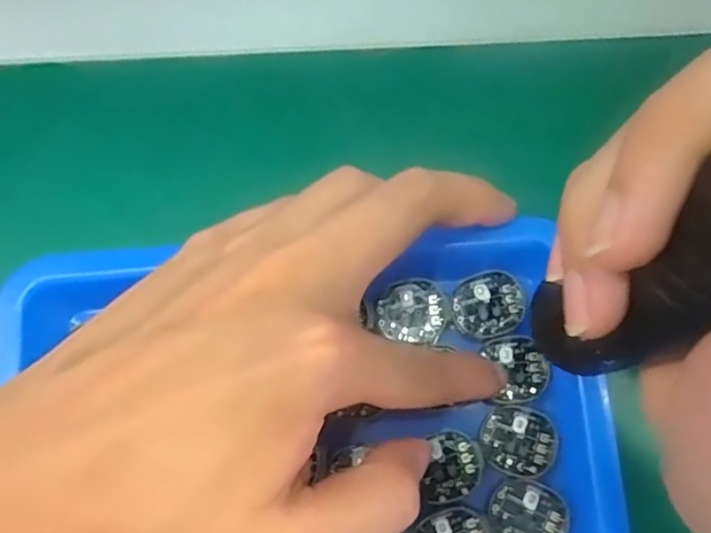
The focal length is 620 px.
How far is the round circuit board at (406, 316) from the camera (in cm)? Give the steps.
Edge pixels: (374, 311), (447, 311)
Physical size ≈ 2.7 cm
Size in the image = 447 - 374 = 73 px
Distance = focal length · physical size / size in the image = 620 · 2.7 / 73 = 22.9 cm
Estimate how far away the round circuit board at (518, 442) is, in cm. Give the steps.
Edge pixels: (479, 441), (558, 441)
Physical size ≈ 2.9 cm
Size in the image = 558 - 479 = 79 px
Distance = focal length · physical size / size in the image = 620 · 2.9 / 79 = 22.8 cm
